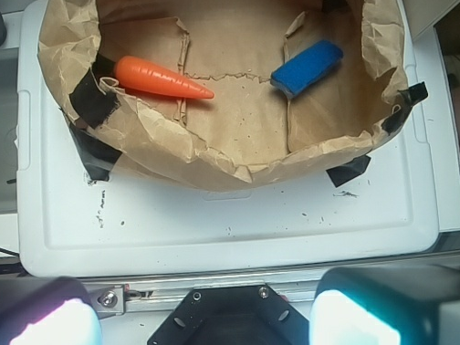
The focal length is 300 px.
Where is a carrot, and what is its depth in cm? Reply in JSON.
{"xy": [137, 74], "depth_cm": 28.0}
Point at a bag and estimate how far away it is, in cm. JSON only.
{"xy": [220, 26], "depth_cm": 30.7}
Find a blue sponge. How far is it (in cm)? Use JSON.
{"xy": [313, 63], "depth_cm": 27.6}
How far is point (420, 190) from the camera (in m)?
0.295
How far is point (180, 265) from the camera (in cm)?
29.0
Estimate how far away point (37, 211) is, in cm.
29.8
